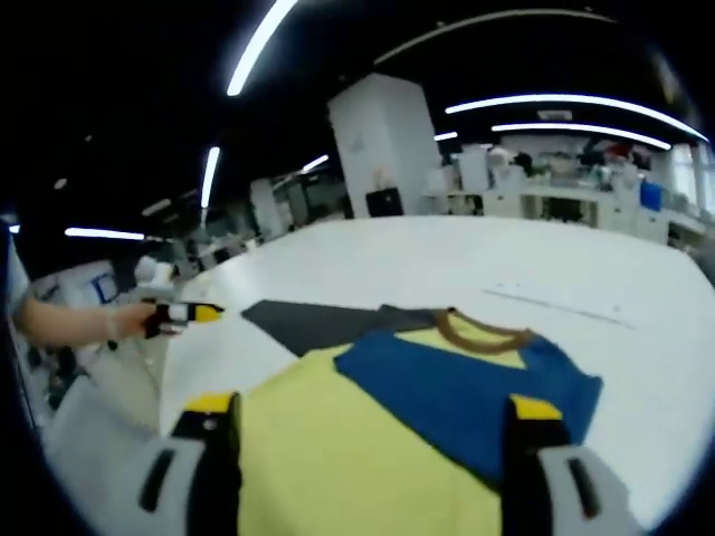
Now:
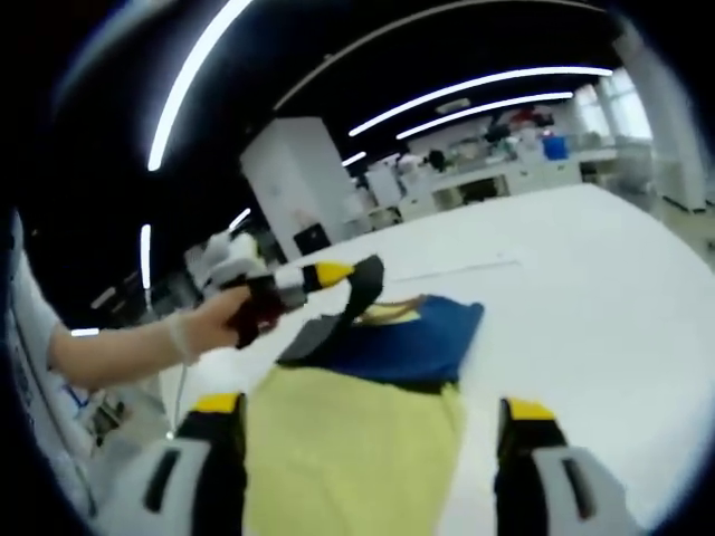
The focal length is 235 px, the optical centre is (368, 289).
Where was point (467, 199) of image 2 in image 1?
[550, 213]
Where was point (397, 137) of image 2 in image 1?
[492, 128]
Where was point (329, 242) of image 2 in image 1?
[401, 211]
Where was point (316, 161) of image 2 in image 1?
[408, 127]
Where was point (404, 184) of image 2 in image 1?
[495, 177]
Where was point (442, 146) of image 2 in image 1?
[533, 152]
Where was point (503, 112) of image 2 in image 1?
[601, 138]
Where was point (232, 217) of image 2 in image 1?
[308, 160]
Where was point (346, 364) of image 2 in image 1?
[408, 405]
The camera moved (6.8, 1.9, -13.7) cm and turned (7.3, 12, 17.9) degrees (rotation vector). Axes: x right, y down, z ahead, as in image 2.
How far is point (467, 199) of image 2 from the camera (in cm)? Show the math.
Same point in image 1: (550, 213)
Lens distortion: too large to triangulate
Estimated depth: about 294.8 cm
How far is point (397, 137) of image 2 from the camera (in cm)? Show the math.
Same point in image 1: (492, 128)
Lens distortion: too large to triangulate
Estimated depth: about 523.3 cm
